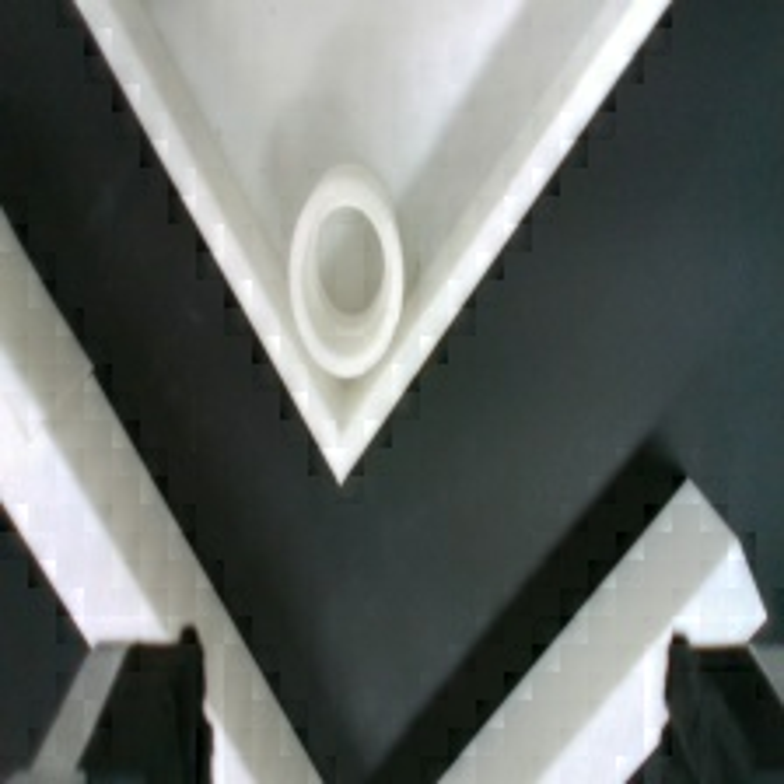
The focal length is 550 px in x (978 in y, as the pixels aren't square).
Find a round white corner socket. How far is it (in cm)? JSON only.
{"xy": [348, 344], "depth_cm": 15.5}
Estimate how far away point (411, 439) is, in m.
0.190
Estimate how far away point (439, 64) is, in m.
0.170
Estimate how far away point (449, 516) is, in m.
0.195
